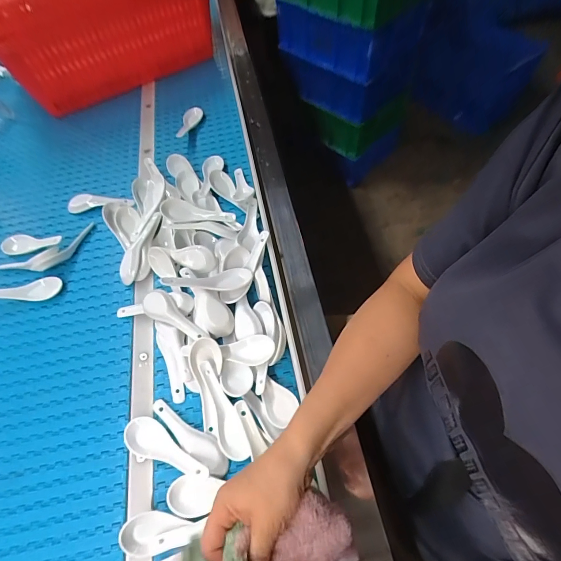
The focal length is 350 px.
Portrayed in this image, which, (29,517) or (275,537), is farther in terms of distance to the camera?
(29,517)

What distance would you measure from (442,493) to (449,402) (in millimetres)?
121

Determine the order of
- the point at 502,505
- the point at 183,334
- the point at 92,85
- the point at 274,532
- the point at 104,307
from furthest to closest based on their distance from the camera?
the point at 92,85 > the point at 104,307 > the point at 183,334 > the point at 274,532 > the point at 502,505

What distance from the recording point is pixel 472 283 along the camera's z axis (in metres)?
0.258

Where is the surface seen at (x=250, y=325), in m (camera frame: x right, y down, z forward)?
(-0.042, 0.062, 0.479)

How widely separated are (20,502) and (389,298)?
1.602 feet

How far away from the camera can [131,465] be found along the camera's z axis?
417mm

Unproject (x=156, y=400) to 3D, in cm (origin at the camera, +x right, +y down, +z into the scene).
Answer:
(-16.4, 15.9, 46.1)

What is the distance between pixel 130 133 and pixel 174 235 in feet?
1.192

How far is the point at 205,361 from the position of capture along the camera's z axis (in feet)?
1.460

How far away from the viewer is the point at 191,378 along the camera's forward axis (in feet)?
1.472

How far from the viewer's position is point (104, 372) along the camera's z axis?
1.599ft

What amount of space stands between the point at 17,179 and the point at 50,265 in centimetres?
28.9

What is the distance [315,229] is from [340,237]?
0.443ft

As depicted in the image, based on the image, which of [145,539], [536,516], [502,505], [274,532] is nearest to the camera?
[536,516]

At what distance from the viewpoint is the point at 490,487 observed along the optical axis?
0.244 meters

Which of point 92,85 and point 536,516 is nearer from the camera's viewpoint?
point 536,516

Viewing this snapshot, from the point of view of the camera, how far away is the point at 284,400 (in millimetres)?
431

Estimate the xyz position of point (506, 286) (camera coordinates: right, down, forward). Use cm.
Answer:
(15.0, 0.4, 23.1)

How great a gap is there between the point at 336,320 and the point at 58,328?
1.467 ft

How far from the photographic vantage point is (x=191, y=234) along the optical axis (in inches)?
22.31

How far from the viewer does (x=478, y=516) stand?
309 mm
